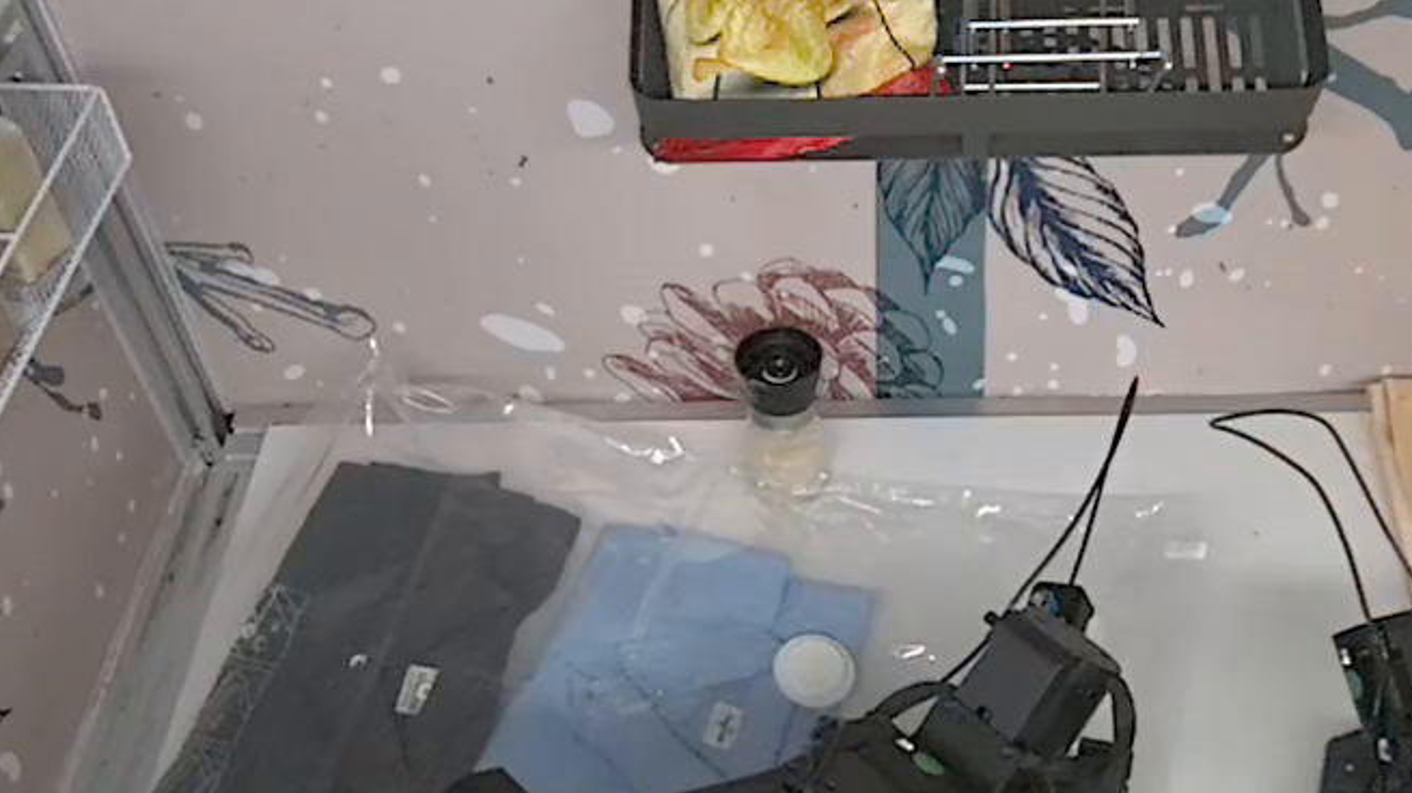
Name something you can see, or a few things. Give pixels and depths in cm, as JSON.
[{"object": "clear plastic vacuum bag", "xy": [621, 606], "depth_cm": 105.3}, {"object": "white bag valve", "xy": [807, 669], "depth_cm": 104.3}]
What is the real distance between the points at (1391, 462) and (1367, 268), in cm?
16.0
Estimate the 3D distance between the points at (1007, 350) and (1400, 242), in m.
0.31
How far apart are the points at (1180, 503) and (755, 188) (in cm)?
38.8
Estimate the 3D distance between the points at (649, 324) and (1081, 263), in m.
0.34
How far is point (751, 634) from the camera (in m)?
1.08
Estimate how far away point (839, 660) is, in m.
1.05
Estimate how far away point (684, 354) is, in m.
1.25
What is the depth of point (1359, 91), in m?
1.11
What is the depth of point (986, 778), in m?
0.73
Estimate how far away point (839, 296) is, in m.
1.23
